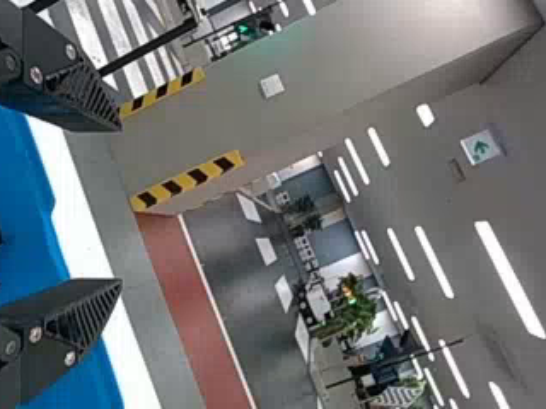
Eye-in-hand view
real distance point column 439, row 288 to point column 536, row 191 (feet) = 14.1
point column 403, row 213 depth from viewpoint (feet) = 23.0
depth reading for point column 284, row 186 (feet) = 34.2
estimated 3D distance, point column 311, row 222 to point column 403, row 213 (feet) = 13.9
estimated depth of point column 220, row 224 (feet) = 15.6
measured depth of point column 439, row 288 (feet) = 22.5
